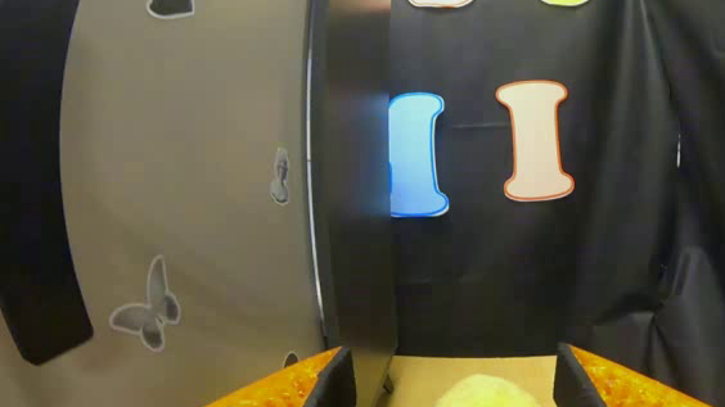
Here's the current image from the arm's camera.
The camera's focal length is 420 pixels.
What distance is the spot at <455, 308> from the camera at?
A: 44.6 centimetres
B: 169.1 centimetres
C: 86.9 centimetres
C
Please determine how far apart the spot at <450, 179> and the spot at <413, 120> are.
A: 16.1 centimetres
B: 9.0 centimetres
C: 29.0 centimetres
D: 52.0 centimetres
A
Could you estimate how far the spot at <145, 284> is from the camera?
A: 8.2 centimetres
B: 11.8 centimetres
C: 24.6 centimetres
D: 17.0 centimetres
D
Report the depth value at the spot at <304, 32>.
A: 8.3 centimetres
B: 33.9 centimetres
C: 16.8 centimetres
B
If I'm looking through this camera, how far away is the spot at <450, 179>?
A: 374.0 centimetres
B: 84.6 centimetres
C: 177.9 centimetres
B
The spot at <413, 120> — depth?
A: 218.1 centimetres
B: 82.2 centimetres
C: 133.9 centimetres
B
